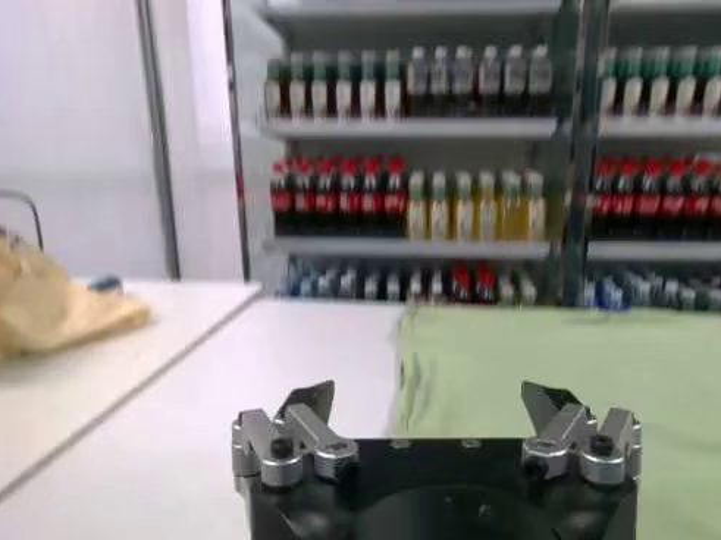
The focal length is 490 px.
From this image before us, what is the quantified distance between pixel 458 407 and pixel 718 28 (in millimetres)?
1719

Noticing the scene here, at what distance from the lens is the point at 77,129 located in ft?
7.414

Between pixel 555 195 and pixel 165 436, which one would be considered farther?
pixel 555 195

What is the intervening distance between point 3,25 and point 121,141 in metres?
0.663

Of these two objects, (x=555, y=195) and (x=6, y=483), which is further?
(x=555, y=195)

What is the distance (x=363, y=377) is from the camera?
19.88 inches

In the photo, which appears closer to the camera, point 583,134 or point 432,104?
point 583,134

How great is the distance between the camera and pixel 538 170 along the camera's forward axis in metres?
1.584

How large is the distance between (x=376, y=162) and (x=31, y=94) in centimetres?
168.5

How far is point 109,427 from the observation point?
432mm

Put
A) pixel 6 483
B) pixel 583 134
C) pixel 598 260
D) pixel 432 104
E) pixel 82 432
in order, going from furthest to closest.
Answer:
pixel 598 260 > pixel 432 104 > pixel 583 134 > pixel 82 432 > pixel 6 483

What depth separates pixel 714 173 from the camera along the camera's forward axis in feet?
4.399

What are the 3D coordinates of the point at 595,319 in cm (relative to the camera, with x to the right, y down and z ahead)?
(32.5, 6.8, 64.2)

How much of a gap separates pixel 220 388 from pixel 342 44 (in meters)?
1.523

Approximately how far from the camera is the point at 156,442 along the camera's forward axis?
40.9 centimetres

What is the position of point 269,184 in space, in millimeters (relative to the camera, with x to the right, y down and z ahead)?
(-289, -276, 1592)

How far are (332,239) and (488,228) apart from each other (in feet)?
1.575

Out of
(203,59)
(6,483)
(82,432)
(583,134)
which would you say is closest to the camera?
(6,483)

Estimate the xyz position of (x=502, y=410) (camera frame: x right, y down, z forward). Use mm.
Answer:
(131, 129, 433)

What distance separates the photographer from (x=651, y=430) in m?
0.391

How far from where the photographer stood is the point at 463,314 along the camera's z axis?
2.216 ft

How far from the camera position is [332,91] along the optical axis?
1.480 m

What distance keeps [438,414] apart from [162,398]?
0.266 meters
